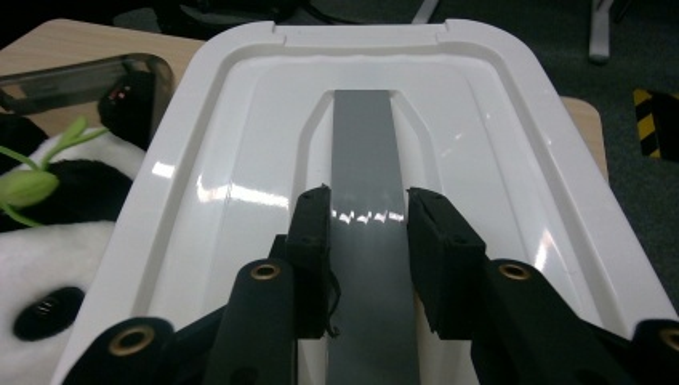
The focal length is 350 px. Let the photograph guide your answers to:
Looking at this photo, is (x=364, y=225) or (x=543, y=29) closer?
(x=364, y=225)

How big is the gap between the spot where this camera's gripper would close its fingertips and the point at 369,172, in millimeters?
19

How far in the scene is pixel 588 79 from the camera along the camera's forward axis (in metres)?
1.340

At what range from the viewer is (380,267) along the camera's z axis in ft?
0.311

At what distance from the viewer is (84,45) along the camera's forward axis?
20.01 inches

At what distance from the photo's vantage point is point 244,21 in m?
1.696

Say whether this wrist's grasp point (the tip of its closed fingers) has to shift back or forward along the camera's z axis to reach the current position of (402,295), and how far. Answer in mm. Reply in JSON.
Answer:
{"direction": "back", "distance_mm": 22}

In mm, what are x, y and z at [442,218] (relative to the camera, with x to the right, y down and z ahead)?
(26, 6, 85)

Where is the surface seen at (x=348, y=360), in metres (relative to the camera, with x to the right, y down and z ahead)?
(0.002, 0.040, 0.083)

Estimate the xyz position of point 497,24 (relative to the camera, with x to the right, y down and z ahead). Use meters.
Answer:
(0.733, -0.776, 1.589)

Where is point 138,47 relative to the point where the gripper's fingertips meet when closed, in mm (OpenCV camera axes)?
(-296, -219, 385)

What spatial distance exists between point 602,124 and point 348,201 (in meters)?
1.443

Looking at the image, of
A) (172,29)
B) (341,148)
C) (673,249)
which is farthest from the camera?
(172,29)

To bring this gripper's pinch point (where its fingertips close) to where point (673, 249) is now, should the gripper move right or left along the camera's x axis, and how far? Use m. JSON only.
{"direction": "right", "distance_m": 0.880}

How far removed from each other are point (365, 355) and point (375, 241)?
0.030m

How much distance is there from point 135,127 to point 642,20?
2.137 m

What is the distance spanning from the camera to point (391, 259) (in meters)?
0.096

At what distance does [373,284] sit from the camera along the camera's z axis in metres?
0.092

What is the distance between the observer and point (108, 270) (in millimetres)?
107

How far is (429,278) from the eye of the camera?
8.2 centimetres

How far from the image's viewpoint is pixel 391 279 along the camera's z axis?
3.65 inches

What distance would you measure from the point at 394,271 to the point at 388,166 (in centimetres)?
4.3

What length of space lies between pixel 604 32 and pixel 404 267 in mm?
1881

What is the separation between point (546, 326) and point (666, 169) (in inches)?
55.86

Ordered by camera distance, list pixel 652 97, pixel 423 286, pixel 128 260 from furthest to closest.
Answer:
pixel 652 97 > pixel 128 260 > pixel 423 286

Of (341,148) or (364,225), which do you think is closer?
(364,225)

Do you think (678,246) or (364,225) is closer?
(364,225)
